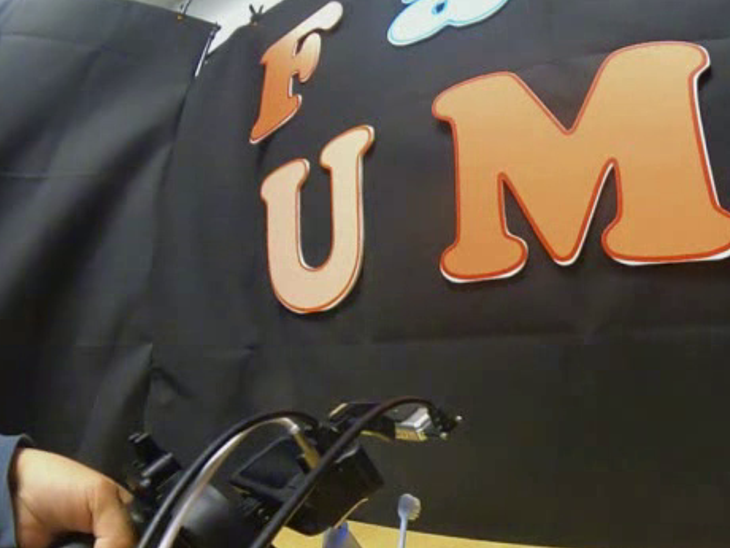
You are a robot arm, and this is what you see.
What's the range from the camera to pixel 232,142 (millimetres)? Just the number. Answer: 1027
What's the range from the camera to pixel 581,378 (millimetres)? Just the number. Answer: 511
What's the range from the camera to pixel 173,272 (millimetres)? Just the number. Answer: 1036
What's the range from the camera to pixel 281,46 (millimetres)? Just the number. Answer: 1021
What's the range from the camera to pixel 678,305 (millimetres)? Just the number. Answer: 446
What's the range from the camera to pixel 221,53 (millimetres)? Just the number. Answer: 1169
